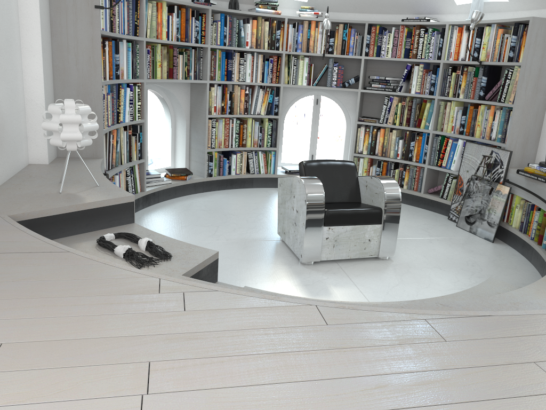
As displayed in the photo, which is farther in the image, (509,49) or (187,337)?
(509,49)

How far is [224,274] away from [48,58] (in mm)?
2005

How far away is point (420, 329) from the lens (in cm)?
152

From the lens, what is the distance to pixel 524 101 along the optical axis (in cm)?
440

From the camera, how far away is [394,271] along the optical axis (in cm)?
367

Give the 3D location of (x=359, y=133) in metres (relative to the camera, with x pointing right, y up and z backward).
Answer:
(1.05, 0.70, -5.77)

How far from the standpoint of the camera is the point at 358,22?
5.45 m

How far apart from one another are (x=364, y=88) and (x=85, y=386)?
501cm

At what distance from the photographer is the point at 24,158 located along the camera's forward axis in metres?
3.27

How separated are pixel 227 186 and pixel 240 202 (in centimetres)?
55

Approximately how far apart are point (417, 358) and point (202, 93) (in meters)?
4.43

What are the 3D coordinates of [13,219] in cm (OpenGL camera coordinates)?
(-128, -14, -234)

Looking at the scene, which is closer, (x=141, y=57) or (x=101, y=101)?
(x=101, y=101)

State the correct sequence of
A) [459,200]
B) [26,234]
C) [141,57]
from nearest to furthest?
1. [26,234]
2. [141,57]
3. [459,200]

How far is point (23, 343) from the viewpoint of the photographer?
4.32 feet

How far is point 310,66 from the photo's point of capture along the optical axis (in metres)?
5.71

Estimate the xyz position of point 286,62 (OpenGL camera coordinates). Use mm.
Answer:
(163, 1529, -5649)

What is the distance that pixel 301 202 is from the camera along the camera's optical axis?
3642 millimetres

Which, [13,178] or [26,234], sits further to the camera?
[13,178]

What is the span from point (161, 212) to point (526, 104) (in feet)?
11.9

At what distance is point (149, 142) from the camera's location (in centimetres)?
2574

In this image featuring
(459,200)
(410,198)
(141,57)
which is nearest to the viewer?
(141,57)

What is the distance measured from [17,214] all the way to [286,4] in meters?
4.33
